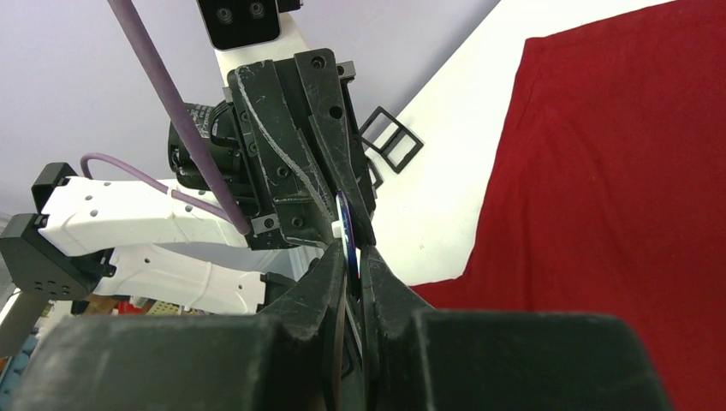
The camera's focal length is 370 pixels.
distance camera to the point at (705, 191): 13 inches
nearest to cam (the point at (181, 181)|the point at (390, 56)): the point at (181, 181)
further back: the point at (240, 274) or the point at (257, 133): the point at (240, 274)
